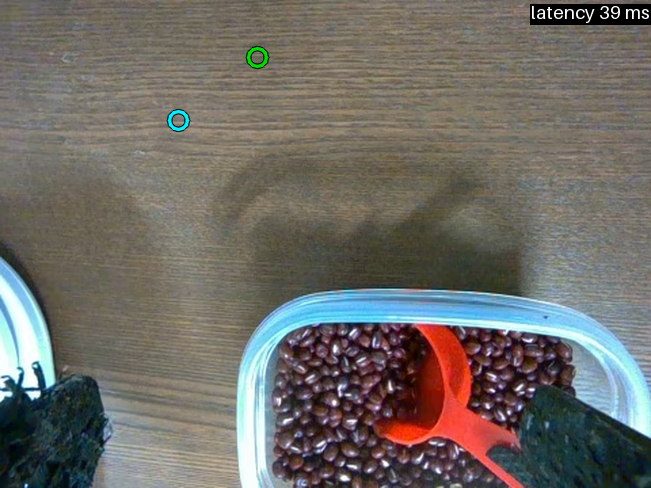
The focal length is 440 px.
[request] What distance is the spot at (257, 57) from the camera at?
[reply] 237 mm
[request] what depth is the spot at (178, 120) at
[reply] 247 mm
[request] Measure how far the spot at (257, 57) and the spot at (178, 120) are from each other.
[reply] 56 mm
